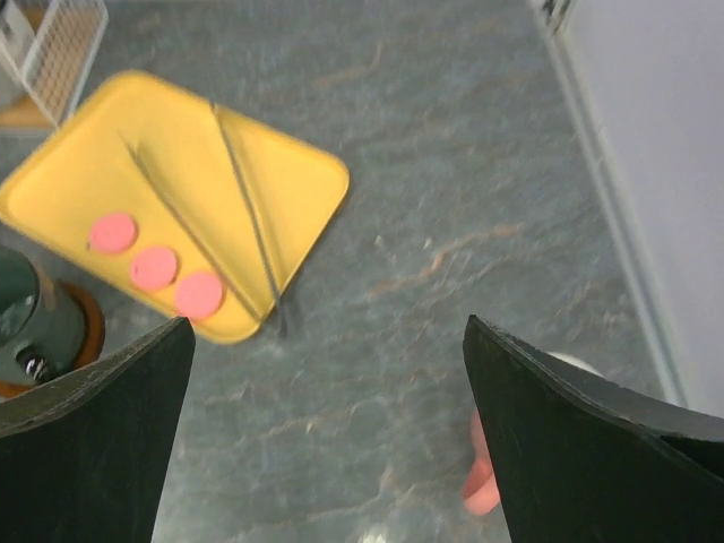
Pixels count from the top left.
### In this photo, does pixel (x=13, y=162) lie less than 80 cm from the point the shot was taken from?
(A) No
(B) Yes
(B)

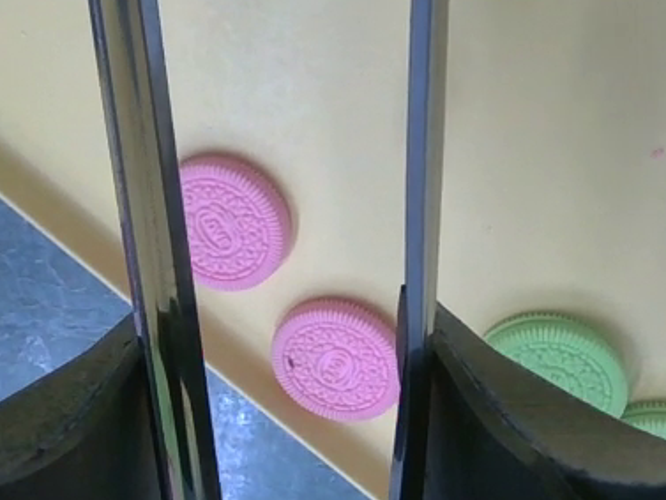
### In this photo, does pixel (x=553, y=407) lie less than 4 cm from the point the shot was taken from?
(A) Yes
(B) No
(B)

